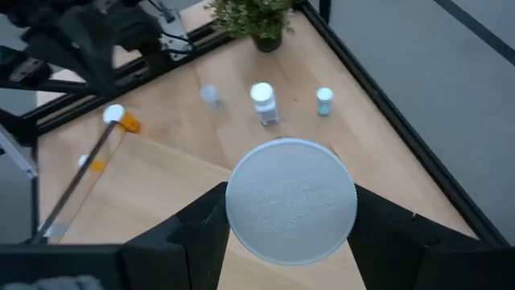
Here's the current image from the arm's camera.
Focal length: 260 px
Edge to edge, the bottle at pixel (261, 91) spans 3.7 cm.
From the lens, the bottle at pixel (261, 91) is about 45.5 cm away.
